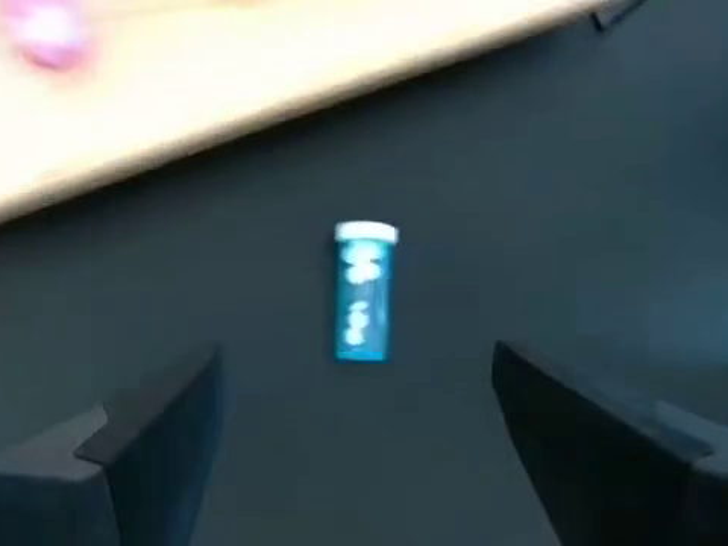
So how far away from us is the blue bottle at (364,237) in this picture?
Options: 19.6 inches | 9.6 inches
9.6 inches

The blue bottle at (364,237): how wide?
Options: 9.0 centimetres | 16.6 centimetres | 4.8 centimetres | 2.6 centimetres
2.6 centimetres

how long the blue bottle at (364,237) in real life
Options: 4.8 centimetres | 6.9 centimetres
6.9 centimetres

